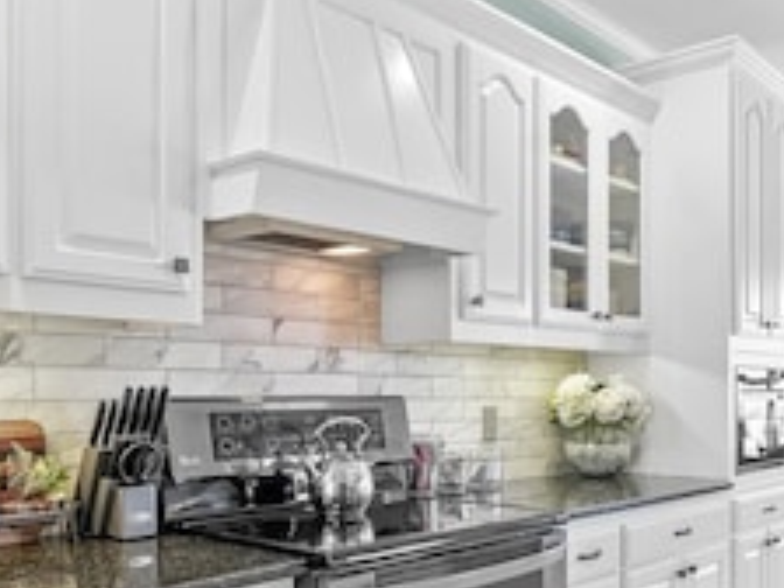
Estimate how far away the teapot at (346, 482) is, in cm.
224.5
